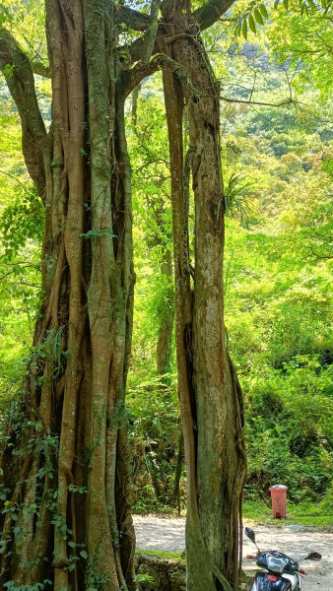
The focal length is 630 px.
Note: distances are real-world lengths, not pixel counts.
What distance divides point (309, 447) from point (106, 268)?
30.3ft

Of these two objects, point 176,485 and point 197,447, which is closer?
point 197,447

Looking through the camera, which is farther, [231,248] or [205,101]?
[231,248]

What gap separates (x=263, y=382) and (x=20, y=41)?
866 cm

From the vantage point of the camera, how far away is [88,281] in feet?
19.7

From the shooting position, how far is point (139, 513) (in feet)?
37.7

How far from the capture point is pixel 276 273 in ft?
57.0

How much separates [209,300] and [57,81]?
277 cm

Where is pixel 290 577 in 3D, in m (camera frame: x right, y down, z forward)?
(0.99, 2.25, 4.98)

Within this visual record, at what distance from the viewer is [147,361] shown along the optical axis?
50.4ft

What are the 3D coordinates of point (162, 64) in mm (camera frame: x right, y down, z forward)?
(-51, -2558, 7000)

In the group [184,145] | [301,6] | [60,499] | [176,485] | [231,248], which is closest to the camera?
[301,6]

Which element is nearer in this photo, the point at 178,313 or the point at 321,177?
the point at 178,313

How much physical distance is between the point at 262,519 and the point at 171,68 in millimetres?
7575

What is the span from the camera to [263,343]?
15.9m

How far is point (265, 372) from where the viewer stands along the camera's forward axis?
14559 millimetres

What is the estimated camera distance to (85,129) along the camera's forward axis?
6.29 m

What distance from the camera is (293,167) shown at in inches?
939

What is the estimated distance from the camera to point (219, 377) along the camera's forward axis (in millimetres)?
6749

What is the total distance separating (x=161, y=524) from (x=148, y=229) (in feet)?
17.4

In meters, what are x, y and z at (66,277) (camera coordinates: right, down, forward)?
(-0.97, -0.18, 6.04)

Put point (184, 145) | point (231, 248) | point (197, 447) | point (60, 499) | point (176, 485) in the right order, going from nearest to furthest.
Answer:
point (60, 499) < point (197, 447) < point (184, 145) < point (176, 485) < point (231, 248)

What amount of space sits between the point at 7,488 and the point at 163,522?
5.67 m
